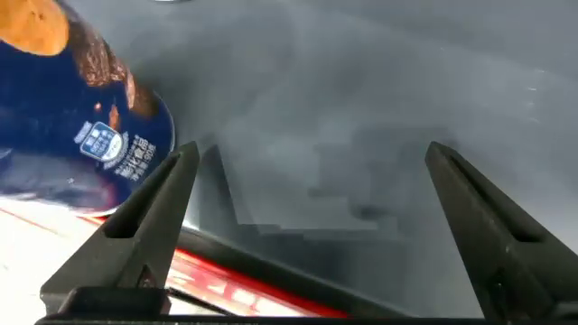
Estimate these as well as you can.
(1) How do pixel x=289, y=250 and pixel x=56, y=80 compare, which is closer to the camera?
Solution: pixel x=56, y=80
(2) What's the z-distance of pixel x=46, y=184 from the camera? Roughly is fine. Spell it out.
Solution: ten centimetres
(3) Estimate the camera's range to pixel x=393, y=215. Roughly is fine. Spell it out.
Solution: thirteen centimetres
